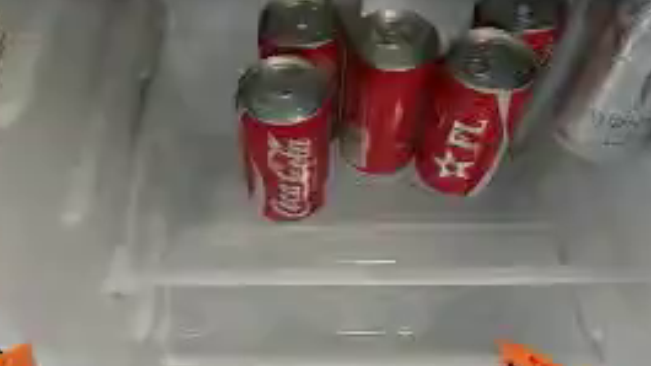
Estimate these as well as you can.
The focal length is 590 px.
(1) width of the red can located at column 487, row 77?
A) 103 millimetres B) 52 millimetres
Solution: B
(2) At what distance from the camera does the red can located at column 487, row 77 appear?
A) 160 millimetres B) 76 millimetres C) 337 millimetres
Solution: C
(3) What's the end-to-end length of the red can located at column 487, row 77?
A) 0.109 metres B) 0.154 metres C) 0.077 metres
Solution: A
